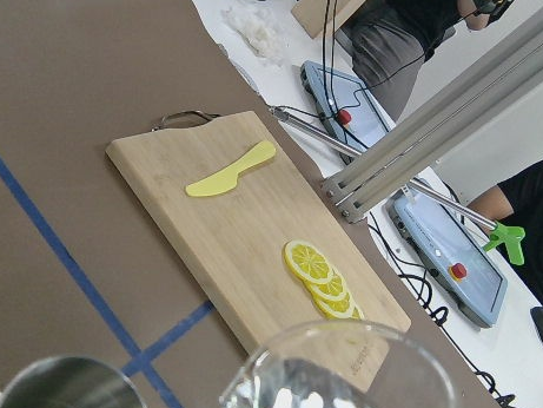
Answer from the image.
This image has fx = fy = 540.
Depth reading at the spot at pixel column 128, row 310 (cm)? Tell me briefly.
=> Depth: 42.8 centimetres.
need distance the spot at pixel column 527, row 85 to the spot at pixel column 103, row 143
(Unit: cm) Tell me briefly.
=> Looks like 43.5 centimetres.
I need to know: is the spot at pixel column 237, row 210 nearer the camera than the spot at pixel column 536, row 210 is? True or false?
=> true
